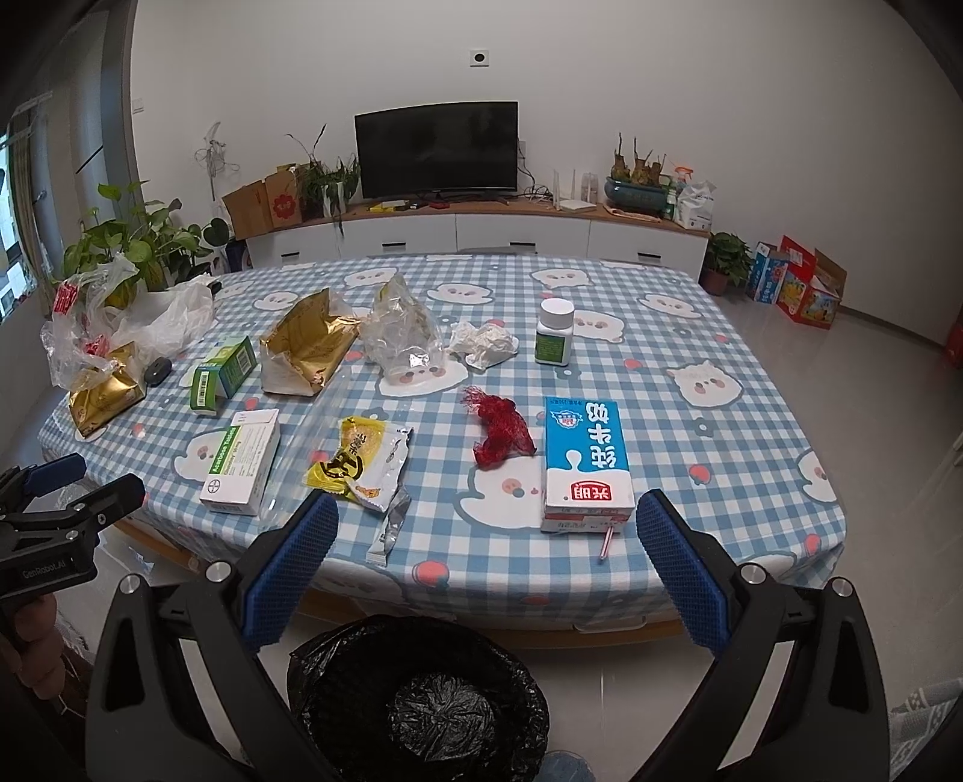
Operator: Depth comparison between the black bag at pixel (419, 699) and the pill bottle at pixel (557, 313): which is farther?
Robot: black bag
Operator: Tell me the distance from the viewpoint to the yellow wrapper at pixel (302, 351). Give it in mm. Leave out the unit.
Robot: 417
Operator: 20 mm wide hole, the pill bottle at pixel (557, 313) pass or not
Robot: no
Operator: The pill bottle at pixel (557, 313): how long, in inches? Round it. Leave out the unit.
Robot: 3
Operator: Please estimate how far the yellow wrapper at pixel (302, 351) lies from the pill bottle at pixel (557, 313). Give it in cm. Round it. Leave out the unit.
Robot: 31
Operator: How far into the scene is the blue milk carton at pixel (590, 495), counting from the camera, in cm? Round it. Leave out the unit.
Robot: 25
